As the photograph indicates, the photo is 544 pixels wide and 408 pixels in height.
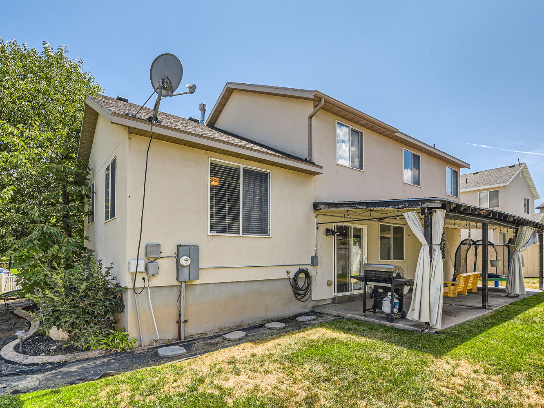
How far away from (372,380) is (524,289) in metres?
9.20

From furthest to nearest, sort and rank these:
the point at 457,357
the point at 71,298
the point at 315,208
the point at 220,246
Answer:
the point at 315,208
the point at 220,246
the point at 71,298
the point at 457,357

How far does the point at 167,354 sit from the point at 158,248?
1.74m

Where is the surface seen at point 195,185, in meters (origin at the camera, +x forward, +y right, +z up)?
(6.36, -1.47, 0.36)

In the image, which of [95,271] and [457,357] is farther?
[95,271]

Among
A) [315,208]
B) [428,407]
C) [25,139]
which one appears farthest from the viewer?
[25,139]

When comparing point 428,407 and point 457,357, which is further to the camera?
point 457,357

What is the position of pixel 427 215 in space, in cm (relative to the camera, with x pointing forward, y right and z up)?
(599, 290, -21)

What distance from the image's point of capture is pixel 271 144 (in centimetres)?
950

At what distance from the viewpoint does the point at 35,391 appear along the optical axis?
12.8ft

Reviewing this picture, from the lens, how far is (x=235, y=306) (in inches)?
265

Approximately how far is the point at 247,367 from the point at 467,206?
17.2 feet

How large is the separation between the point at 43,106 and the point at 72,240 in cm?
754

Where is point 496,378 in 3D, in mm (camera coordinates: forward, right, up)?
(3954, 2785, -2157)

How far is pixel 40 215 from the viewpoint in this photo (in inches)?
348

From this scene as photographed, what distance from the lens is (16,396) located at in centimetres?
369

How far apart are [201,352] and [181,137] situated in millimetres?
3646

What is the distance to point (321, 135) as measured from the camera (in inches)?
342

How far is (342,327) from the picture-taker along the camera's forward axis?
251 inches

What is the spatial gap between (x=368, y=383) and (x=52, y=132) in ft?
43.1

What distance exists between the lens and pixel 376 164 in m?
10.4

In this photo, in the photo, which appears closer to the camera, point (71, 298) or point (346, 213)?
point (71, 298)

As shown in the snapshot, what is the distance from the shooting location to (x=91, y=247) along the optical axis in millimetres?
9567
